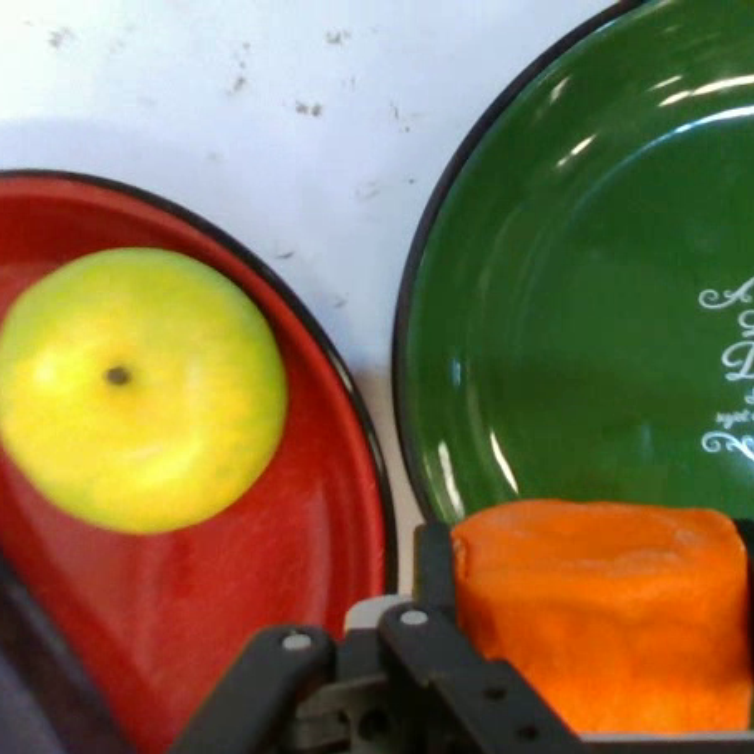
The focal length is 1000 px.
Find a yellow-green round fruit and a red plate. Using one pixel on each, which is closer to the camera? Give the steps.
Yellow-green round fruit: at (138, 387), depth ≈ 26.9 cm
Red plate: at (286, 550), depth ≈ 33.1 cm
Compare the depths: 26.9 < 33.1
Closer to the camera: yellow-green round fruit
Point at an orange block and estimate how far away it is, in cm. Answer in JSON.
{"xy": [600, 612], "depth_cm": 15.5}
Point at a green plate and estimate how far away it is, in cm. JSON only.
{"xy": [651, 198], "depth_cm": 31.0}
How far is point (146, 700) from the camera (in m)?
0.337
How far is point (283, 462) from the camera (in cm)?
32.9
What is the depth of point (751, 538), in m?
0.173
